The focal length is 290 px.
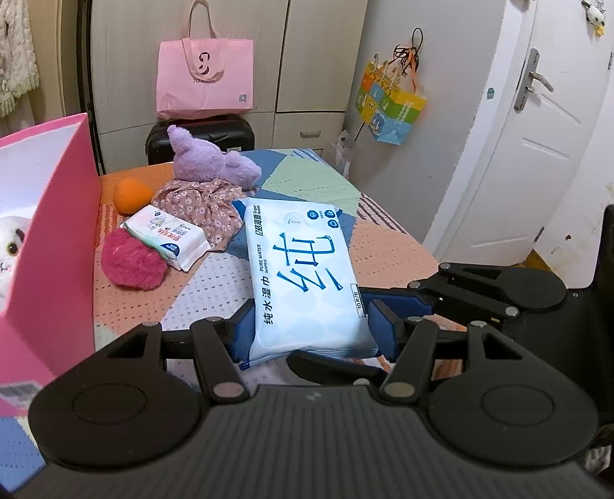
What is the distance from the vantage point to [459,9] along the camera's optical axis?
1.778ft

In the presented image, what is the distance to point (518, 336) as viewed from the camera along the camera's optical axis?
0.353 ft

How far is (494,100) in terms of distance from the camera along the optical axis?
0.607 metres

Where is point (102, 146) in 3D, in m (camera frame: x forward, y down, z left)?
(0.809, -0.361, 0.737)

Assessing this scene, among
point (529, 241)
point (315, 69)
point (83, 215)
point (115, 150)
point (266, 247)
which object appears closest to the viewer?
point (266, 247)

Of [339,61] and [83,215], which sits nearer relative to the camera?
[83,215]

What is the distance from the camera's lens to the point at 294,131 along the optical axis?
1.165 metres

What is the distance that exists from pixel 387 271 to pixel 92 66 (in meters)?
1.044

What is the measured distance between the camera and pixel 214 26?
28.43 inches

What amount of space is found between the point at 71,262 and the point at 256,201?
0.487 ft

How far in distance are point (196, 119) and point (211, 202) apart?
72.4cm

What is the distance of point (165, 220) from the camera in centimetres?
25.2

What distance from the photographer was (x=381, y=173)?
1.079 meters

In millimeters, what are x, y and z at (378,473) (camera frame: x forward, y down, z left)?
(37, 38, -12)

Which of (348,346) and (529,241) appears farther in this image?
(529,241)

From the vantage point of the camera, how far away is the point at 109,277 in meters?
0.190

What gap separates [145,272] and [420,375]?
8.21 inches

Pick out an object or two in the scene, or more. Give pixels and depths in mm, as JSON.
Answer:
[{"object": "wipes pack", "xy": [305, 270], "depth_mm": 164}, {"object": "fuzzy red plush", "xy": [131, 262], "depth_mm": 194}, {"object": "smaller pack", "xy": [168, 241], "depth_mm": 232}, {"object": "floral cloth", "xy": [200, 205], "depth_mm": 263}, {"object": "purple toy", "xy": [209, 163], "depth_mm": 286}, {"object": "table cover", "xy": [317, 180], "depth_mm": 391}]
